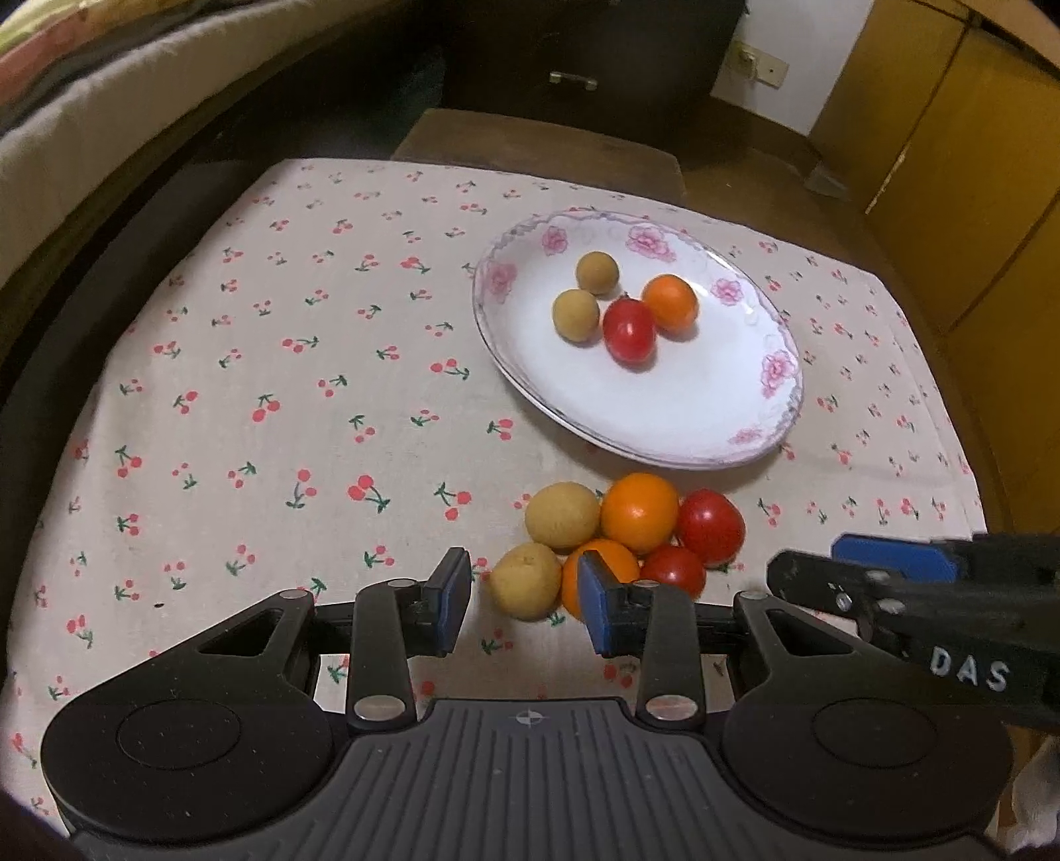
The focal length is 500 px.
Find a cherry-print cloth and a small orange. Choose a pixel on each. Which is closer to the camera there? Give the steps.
Cherry-print cloth: pixel (303, 414), depth ≈ 22.2 cm
Small orange: pixel (642, 503), depth ≈ 20.0 cm
Comparison: 20.0 < 22.2
Closer to the camera: small orange
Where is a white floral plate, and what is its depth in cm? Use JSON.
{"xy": [719, 396], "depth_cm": 26.7}
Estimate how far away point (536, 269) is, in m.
0.282
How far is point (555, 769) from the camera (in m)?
0.050
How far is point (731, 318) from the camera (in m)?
0.293
